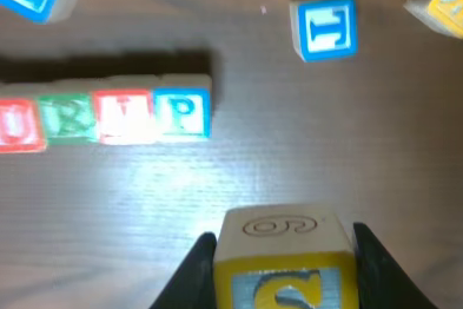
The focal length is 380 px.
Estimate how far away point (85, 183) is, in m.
0.25
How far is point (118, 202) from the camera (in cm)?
26.0
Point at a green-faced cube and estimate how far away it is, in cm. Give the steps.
Position in the image: (67, 110)
Endpoints: (41, 118), (94, 118)
Apparent span = 94 - 41 = 53 px
Real span ≈ 2.8 cm
Distance from the camera = focal length * real span / apparent span = 380 * 2.8 / 53 = 20.1 cm
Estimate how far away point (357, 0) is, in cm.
22.9
